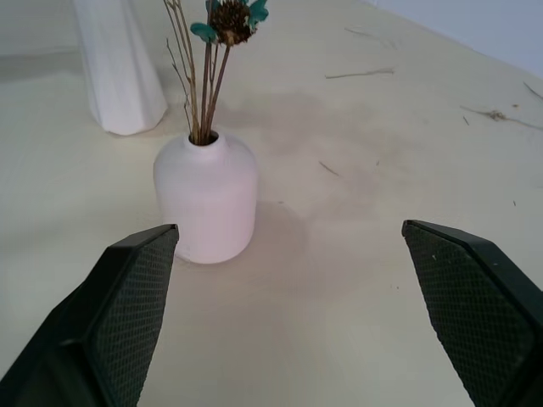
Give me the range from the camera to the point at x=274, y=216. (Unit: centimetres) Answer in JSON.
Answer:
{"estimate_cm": 28.8}
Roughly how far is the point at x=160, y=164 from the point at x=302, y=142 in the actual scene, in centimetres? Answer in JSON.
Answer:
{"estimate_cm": 19.3}
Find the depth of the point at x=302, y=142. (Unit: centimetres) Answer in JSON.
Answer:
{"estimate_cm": 36.2}
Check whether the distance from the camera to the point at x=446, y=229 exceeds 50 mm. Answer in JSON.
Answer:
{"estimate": true}
